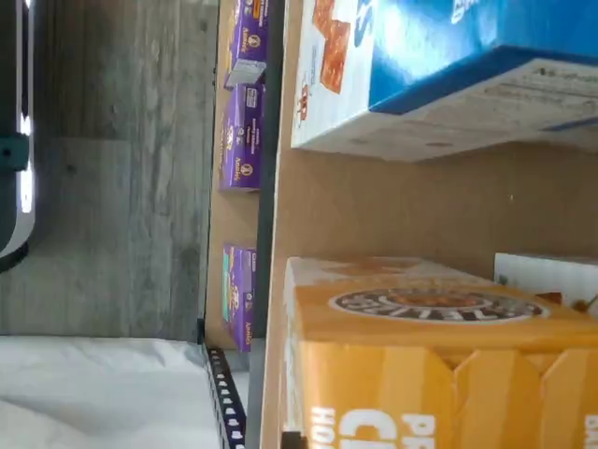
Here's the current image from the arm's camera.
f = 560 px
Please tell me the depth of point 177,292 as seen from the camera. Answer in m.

1.038 meters.

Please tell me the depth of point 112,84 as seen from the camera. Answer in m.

0.996 meters.

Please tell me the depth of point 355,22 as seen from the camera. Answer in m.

0.208 meters.

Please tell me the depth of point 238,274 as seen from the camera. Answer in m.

0.799 meters.

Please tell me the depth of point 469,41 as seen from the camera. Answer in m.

0.123 meters.

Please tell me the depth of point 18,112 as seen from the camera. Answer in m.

0.662 meters.

